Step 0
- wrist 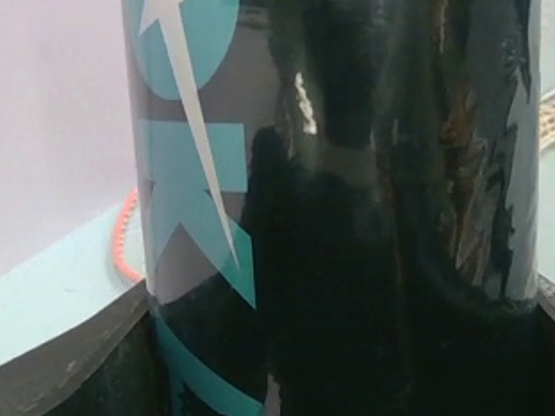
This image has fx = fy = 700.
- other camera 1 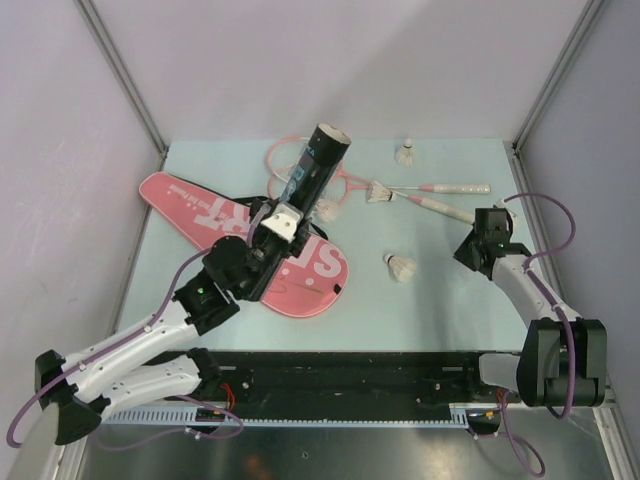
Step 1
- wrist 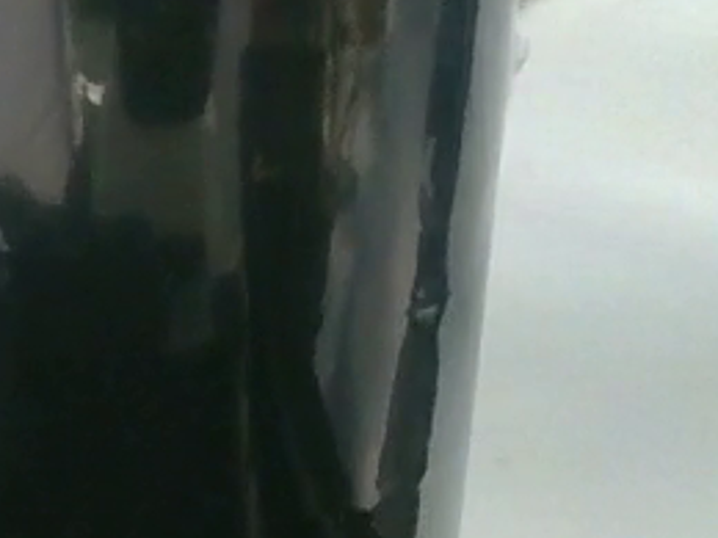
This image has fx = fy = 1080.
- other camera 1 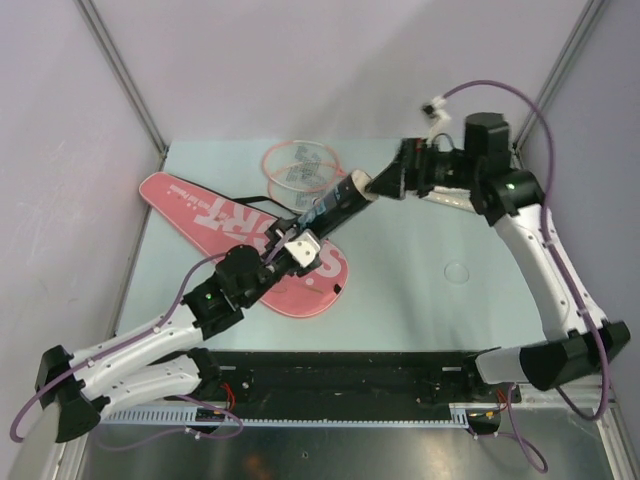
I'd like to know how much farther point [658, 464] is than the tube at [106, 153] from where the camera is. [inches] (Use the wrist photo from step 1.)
13.2
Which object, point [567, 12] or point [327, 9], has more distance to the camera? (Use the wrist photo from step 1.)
point [567, 12]
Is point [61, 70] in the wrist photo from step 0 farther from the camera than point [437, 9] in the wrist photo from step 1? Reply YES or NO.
YES
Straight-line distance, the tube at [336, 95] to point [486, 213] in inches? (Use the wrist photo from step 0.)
1.1
